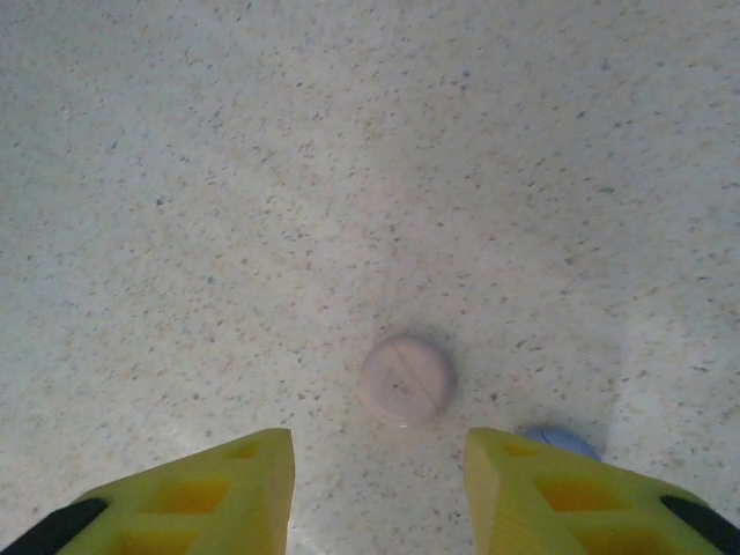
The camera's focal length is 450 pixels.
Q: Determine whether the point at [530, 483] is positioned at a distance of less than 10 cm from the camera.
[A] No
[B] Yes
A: B
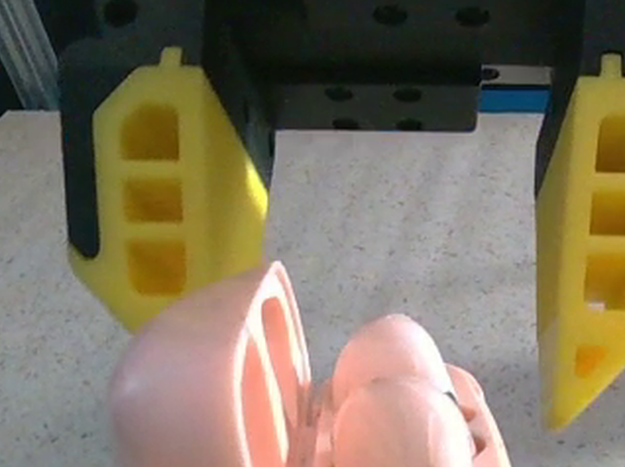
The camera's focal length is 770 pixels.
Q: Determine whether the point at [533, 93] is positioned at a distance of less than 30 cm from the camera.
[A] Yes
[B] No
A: B
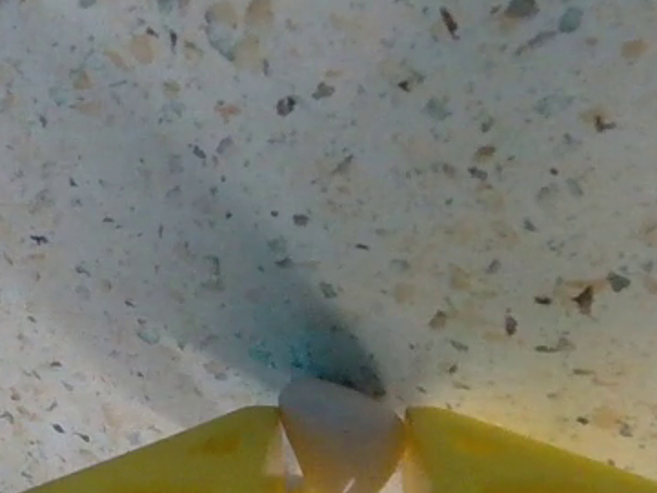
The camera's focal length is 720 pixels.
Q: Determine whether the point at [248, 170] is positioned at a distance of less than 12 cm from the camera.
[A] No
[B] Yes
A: B
